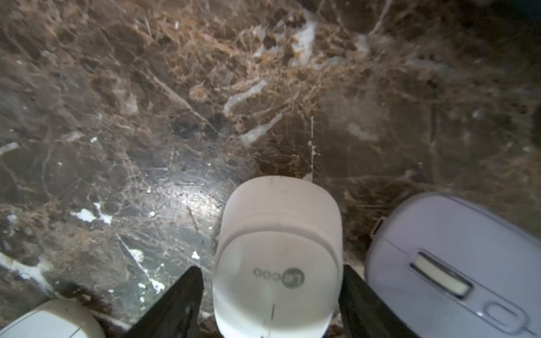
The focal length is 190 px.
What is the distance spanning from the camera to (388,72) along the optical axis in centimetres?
8.4

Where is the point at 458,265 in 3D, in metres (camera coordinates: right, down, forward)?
(0.071, 0.034, 0.071)

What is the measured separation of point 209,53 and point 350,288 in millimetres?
115

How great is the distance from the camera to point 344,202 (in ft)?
0.32

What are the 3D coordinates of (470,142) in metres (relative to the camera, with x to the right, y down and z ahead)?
(0.094, -0.011, 0.088)

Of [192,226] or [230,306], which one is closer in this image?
[230,306]

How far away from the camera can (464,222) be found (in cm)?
7.1

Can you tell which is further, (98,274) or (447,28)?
(98,274)

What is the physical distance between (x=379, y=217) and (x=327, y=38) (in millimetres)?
85

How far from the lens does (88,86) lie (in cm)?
9.4

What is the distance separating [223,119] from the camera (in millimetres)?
93

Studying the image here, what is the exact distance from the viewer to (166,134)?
0.10m

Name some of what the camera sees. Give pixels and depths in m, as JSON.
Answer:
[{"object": "white mouse", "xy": [278, 248], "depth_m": 0.073}, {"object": "lavender mouse", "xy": [450, 263], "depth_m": 0.071}]

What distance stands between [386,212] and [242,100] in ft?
0.30

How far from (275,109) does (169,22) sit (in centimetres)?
5.9

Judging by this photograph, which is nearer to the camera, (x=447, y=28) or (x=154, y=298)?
(x=447, y=28)

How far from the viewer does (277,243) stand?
0.07 metres

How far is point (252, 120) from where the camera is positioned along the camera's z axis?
92 mm
